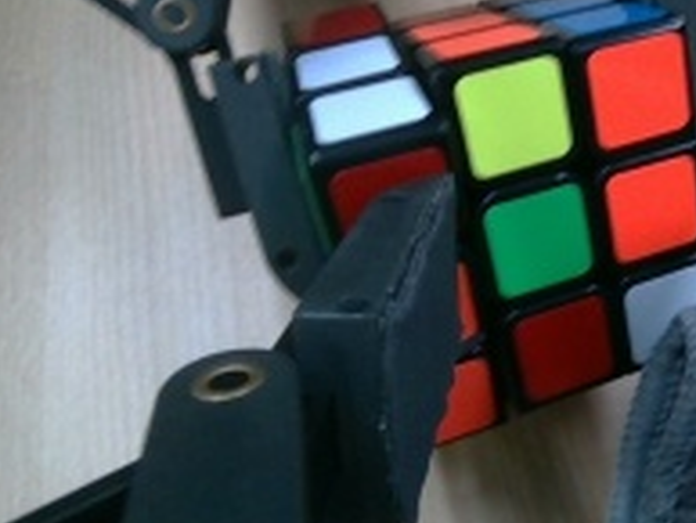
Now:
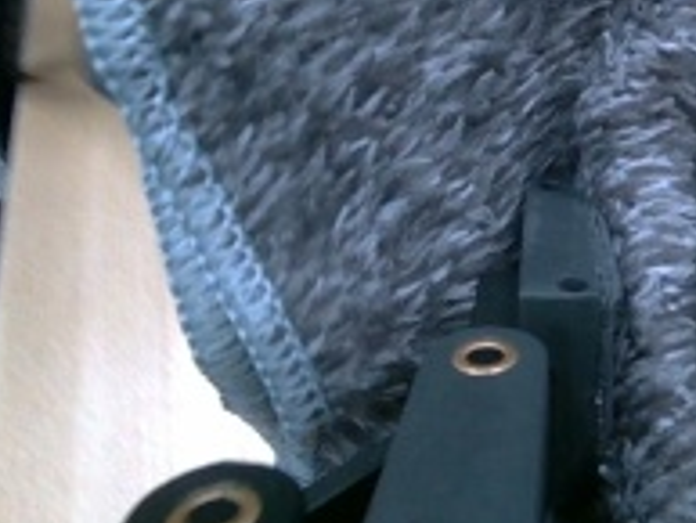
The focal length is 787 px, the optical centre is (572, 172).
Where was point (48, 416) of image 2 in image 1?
[12, 300]
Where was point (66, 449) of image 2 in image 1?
[35, 341]
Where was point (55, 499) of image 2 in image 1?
[23, 400]
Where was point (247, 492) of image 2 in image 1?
on the gripper
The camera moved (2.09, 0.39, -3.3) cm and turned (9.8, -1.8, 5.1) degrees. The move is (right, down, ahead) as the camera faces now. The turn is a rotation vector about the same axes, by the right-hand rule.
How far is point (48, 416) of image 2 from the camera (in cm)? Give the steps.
In image 1: (12, 300)
Lens distortion: small
Without the rotation = (12, 300) rotated by (-9.8, 1.8, -5.1) degrees = (42, 490)
Shift in y = 490 − 416 = 74 px
Pixels from centre = 490 − 172 = 318 px
Depth = (focal length × move down − pixels from centre × move ahead) / shift = (787 × 0.39 − 318 × (-3.3)) / 74 = (306.93 − (-1049.4)) / 74 = 1356.33 / 74 = 18.3 cm
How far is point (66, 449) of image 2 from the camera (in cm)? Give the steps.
In image 1: (35, 341)
Lens distortion: small
Without the rotation = (35, 341) rotated by (-9.8, 1.8, -5.1) degrees = (64, 532)
Shift in y = 532 − 449 = 83 px
Pixels from centre = 532 − 172 = 360 px
Depth = (focal length × move down − pixels from centre × move ahead) / shift = (787 × 0.39 − 360 × (-3.3)) / 83 = (306.93 − (-1188)) / 83 = 1494.93 / 83 = 18.0 cm
